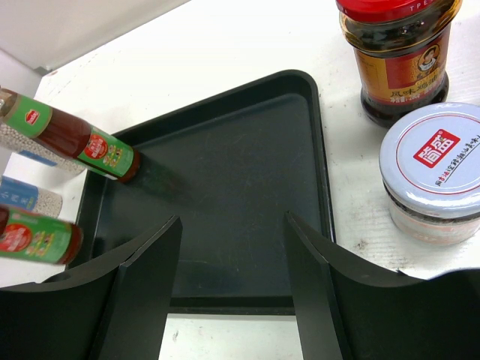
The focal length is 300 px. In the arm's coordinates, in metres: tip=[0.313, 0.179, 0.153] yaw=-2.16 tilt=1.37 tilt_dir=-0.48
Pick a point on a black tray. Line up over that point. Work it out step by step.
Black tray: at (241, 153)
Where the gripper would land: (313, 265)
Offset right in the image ≈ -0.064 m
Offset up in the image ≈ 0.130 m
Image right, in the arm's axes = (cos(yaw), sin(yaw)) = (cos(-2.16), sin(-2.16)) = (-0.556, -0.831)
Image up, in the arm's axes = (-sin(yaw), cos(yaw)) = (0.831, -0.556)
Move = offset right · image right + offset up · image up = -0.064 · (-0.556, -0.831) + 0.130 · (0.831, -0.556) = (0.144, -0.019) m
New position = tip + move = (0.313, 0.179) + (0.144, -0.019) = (0.457, 0.160) m
Distance to move = √(0.144² + (-0.019)²) = 0.145 m
Already lined up (within 0.02 m)? 0.145 ≥ 0.02, so no
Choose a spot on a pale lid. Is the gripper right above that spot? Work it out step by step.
Pale lid: at (430, 151)
Where the gripper would land: (313, 265)
Offset right in the image ≈ 0.098 m
Offset up in the image ≈ 0.030 m
Image right, in the arm's axes = (cos(yaw), sin(yaw)) = (cos(-2.16), sin(-2.16)) = (-0.556, -0.831)
Image up, in the arm's axes = (-sin(yaw), cos(yaw)) = (0.831, -0.556)
Move = offset right · image right + offset up · image up = 0.098 · (-0.556, -0.831) + 0.030 · (0.831, -0.556) = (-0.030, -0.098) m
New position = tip + move = (0.313, 0.179) + (-0.030, -0.098) = (0.283, 0.081) m
Distance to move = √((-0.030)² + (-0.098)²) = 0.102 m
Lined up (within 0.02 m)? 0.102 ≥ 0.02, so no
